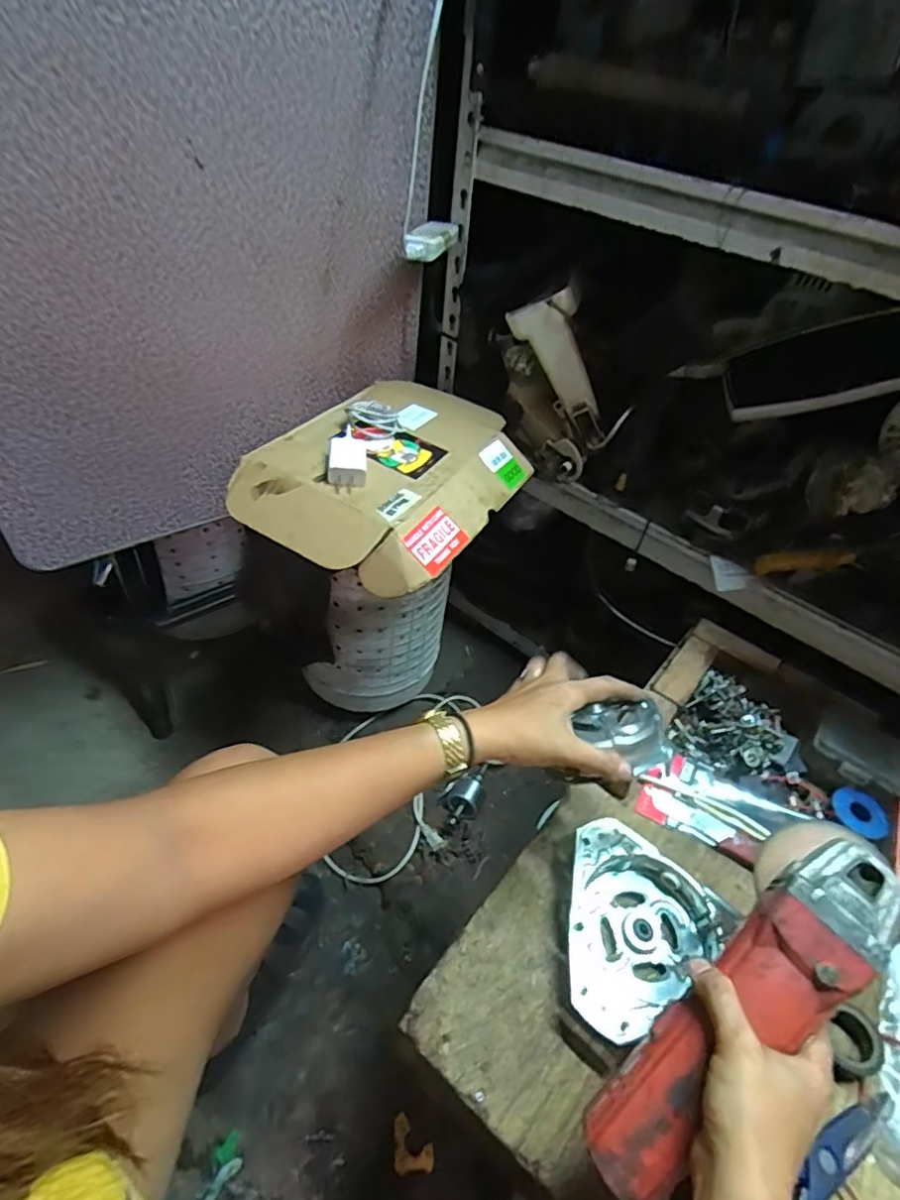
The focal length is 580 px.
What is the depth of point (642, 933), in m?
0.498
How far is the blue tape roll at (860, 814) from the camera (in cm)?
61.0
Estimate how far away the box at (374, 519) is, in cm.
71.3
